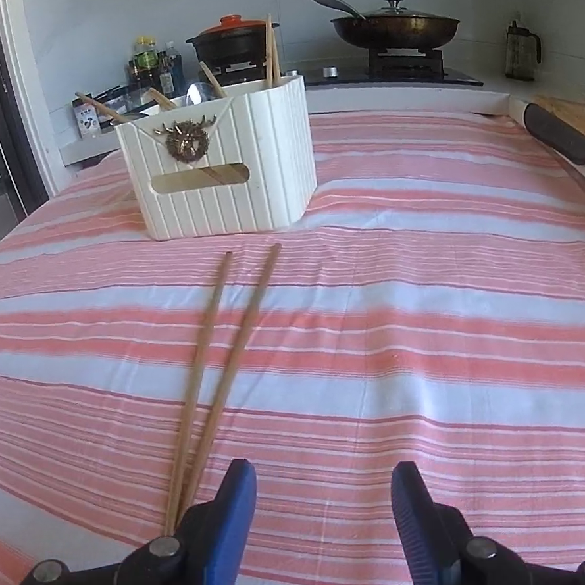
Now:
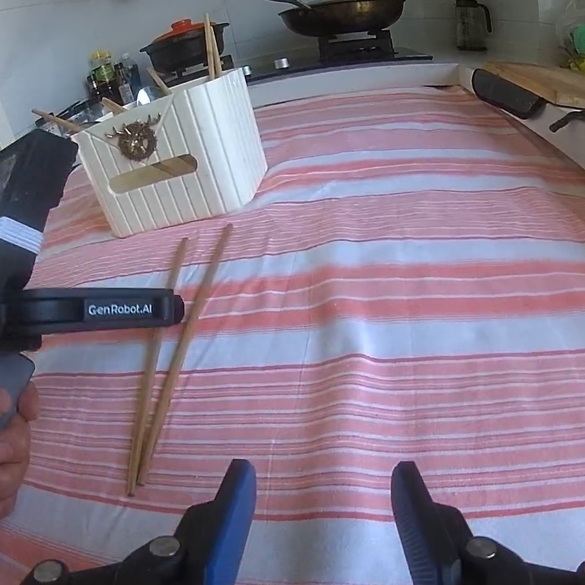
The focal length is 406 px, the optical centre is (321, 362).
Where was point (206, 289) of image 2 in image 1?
[253, 315]
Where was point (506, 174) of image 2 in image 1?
[560, 223]
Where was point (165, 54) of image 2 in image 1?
[211, 49]
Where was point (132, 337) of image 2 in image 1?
[170, 359]
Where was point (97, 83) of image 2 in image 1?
[138, 69]
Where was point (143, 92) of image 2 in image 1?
[194, 88]
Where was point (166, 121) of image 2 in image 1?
[222, 125]
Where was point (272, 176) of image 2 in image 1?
[322, 194]
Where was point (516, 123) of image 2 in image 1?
[567, 166]
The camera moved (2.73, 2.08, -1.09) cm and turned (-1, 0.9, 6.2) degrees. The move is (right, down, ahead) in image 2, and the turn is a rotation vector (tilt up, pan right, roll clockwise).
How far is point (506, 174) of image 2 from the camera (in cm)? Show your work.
Same point in image 1: (560, 223)
Lens distortion: too large to triangulate
Depth by eye: about 32.1 cm
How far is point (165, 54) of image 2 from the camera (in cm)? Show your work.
Same point in image 1: (211, 49)
Lens distortion: too large to triangulate
Depth by eye: about 76.1 cm
